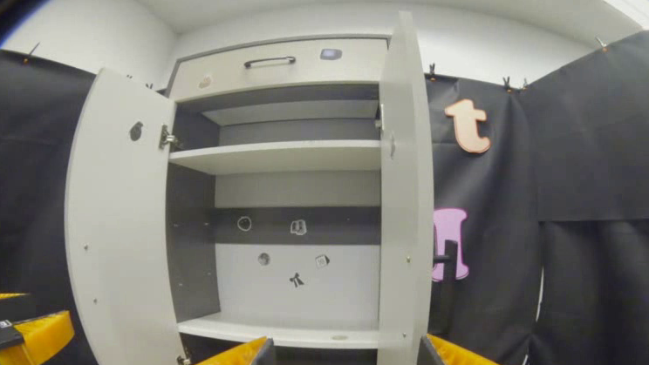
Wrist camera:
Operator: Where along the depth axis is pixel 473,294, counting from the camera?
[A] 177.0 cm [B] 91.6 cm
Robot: [B]
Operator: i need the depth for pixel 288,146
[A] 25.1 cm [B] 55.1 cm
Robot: [B]
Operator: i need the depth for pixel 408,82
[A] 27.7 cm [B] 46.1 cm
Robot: [A]
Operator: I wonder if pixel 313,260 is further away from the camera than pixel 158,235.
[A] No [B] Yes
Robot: [B]
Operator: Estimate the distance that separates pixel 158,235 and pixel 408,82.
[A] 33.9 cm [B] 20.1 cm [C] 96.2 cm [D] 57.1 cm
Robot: [D]
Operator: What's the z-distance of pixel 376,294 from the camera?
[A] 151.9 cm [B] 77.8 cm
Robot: [B]
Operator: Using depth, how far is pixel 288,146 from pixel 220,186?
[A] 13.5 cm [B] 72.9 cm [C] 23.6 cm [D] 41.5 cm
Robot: [D]
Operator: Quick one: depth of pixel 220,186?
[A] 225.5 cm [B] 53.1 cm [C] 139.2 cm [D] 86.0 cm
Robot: [D]
